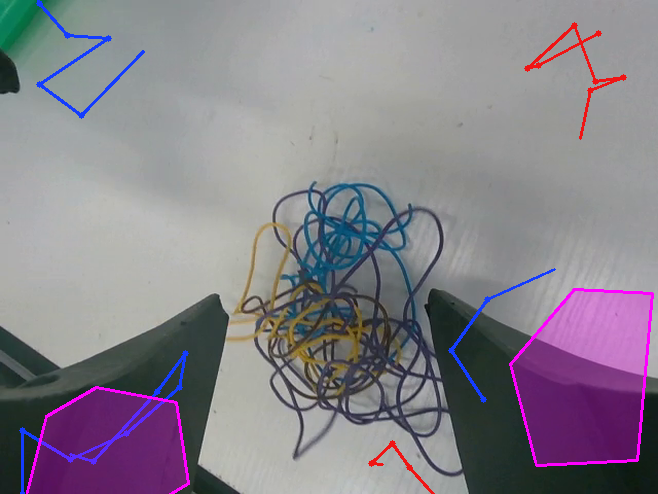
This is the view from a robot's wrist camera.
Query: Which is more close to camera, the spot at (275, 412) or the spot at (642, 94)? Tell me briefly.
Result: That would be the spot at (642, 94).
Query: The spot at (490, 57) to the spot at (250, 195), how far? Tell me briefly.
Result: Around 15.8 centimeters, point to point.
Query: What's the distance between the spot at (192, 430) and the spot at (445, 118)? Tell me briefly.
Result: Roughly 18.7 centimeters in a straight line.
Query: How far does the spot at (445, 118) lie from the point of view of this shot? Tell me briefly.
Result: 21.3 centimeters or so.
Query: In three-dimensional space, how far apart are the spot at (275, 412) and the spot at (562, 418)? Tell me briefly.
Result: I'd say 21.1 centimeters.
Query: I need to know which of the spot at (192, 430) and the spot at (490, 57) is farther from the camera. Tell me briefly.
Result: Looks like the spot at (490, 57).
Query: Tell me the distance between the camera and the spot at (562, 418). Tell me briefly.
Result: It's roughly 6.5 centimeters from the lens.
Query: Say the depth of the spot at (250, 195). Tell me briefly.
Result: 25.7 centimeters from the camera.
